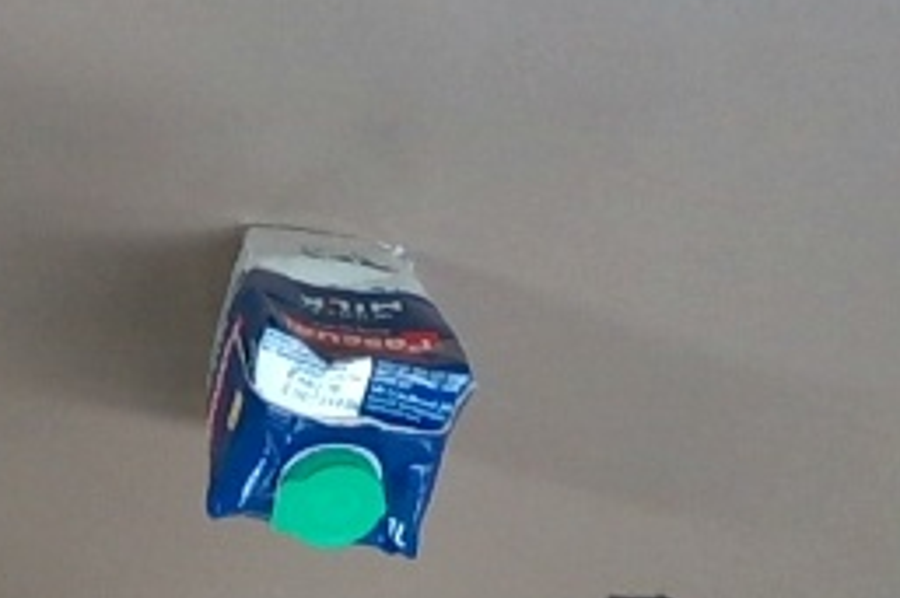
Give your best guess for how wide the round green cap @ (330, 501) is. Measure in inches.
1.3in

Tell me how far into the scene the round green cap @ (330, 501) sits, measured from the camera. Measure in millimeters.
413mm

